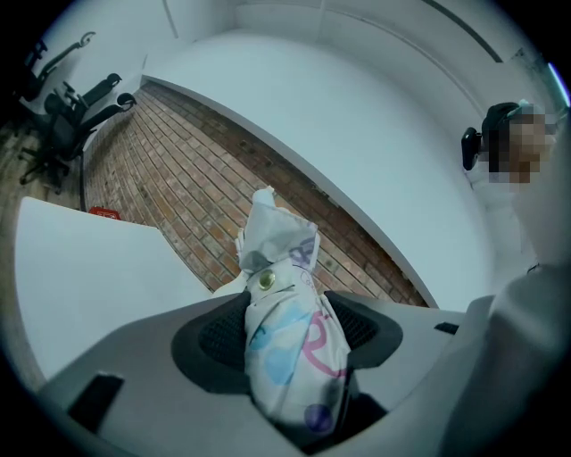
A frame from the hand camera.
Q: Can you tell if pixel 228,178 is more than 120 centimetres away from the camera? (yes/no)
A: no
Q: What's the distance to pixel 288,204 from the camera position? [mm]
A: Looks like 590 millimetres.
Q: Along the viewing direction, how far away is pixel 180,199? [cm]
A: I'd say 54.5 centimetres.
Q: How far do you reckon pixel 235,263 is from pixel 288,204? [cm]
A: Roughly 34.4 centimetres in a straight line.
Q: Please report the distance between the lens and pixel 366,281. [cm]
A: I'd estimate 57.5 centimetres.
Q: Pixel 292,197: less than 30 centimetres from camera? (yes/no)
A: no
